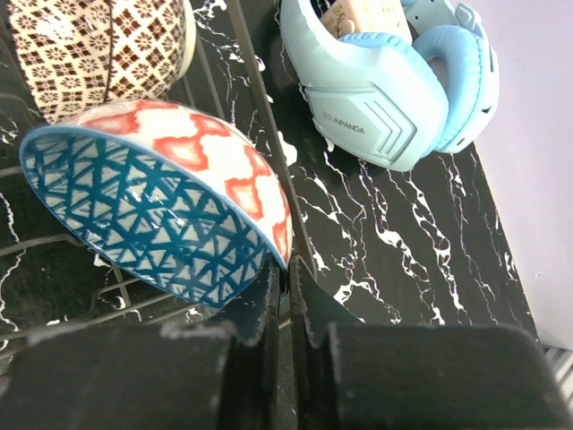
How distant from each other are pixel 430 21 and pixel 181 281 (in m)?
0.34

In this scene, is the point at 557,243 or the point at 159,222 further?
the point at 557,243

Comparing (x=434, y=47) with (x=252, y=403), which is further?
(x=434, y=47)

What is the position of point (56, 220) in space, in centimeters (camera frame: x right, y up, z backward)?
(-14.8, -0.1, -22.0)

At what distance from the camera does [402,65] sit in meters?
0.24

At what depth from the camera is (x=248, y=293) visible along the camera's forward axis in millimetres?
101

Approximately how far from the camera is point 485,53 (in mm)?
288

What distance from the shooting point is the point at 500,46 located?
408mm

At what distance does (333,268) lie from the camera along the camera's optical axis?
0.31 m

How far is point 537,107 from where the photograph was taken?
1.316 feet

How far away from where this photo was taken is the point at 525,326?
0.44 m

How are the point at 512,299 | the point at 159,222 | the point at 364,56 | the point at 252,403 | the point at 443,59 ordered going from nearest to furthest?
the point at 252,403 → the point at 159,222 → the point at 364,56 → the point at 443,59 → the point at 512,299

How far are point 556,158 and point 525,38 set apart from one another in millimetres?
140

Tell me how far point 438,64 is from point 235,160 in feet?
0.88

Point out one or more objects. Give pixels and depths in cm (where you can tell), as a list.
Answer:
- blue patterned bowl [160, 215]: 17.3 cm
- dish rack [260, 107]: 28.8 cm
- small beige patterned bowl [98, 50]

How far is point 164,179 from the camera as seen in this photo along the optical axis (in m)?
0.16

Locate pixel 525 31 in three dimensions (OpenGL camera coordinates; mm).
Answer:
(262, 208, -385)

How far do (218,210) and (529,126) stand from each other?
41.9 cm
